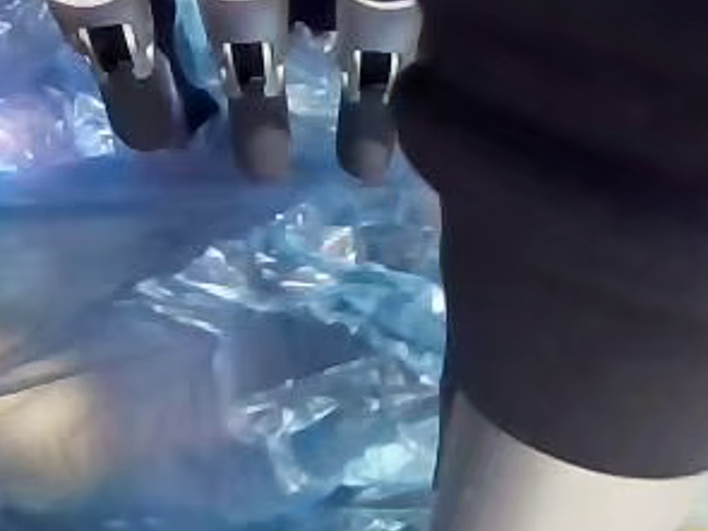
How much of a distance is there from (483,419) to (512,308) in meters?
0.020

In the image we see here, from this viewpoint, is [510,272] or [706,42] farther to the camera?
[510,272]

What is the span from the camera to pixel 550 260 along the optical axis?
73mm

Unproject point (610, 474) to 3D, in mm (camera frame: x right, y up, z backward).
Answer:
(32, -26, -89)

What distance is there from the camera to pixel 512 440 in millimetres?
91

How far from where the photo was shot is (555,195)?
0.225ft

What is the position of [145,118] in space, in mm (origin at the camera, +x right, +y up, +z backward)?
(-49, 34, -174)

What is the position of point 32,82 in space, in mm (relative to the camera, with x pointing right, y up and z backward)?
(-108, 61, -253)

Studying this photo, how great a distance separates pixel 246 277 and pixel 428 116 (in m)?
0.131

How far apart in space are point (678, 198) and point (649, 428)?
0.032 m

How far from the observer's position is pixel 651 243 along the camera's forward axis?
65 millimetres

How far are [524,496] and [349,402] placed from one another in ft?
0.291

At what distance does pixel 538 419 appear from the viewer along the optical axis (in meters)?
0.087

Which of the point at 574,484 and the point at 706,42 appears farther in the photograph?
the point at 574,484

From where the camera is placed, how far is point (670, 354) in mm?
75

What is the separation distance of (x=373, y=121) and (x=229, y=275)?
0.063 meters

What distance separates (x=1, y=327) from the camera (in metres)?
0.233

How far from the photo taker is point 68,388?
221 mm

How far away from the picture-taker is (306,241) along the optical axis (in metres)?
0.196
